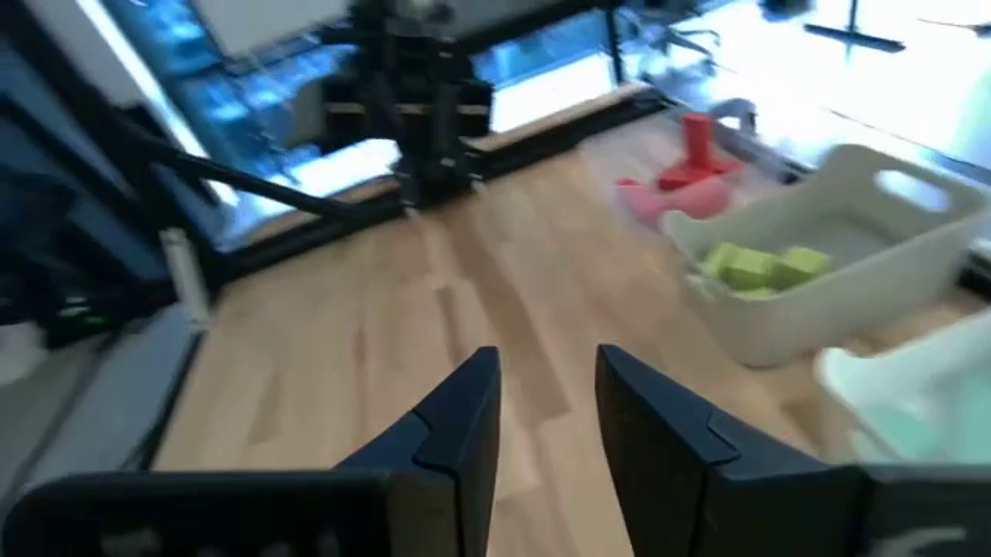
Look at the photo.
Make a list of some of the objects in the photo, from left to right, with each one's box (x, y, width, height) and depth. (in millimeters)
pink plastic object: [616, 176, 115, 51]; 535 mm
red plastic object: [657, 113, 86, 79]; 594 mm
white plastic bin: [664, 145, 324, 222]; 430 mm
green cube: [701, 243, 39, 35]; 446 mm
green cube: [723, 248, 54, 43]; 428 mm
green cube: [774, 246, 58, 43]; 415 mm
white plastic bin: [816, 311, 175, 153]; 331 mm
green cube: [862, 405, 79, 55]; 314 mm

